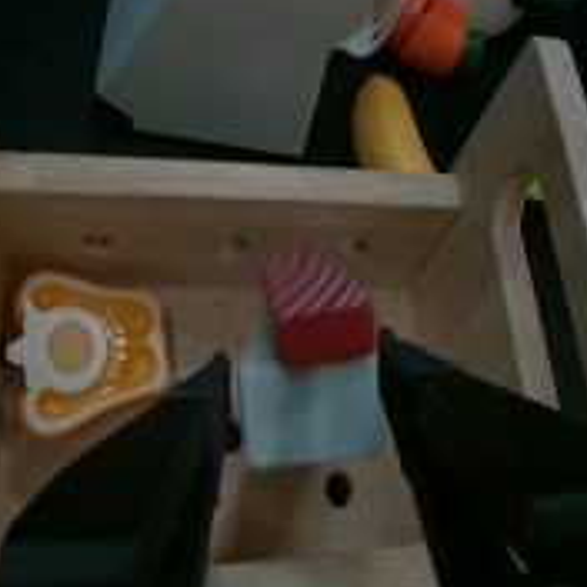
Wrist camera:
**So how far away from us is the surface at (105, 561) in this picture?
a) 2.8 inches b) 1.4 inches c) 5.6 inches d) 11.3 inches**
a) 2.8 inches

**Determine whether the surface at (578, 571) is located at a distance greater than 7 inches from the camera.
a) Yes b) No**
b) No

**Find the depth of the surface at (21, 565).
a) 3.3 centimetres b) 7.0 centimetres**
b) 7.0 centimetres

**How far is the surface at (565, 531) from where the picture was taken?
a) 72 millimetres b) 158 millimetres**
a) 72 millimetres

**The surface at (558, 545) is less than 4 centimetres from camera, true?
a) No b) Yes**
a) No

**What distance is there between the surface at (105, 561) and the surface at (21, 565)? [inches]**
0.4 inches

